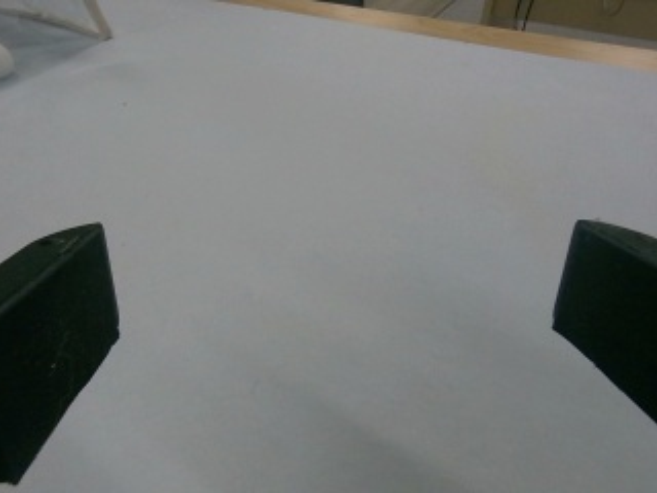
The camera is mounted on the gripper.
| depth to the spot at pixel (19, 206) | 23.4 cm |
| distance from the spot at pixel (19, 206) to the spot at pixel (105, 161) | 5.4 cm |
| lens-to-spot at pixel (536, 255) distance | 20.7 cm |
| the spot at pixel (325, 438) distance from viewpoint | 15.0 cm |
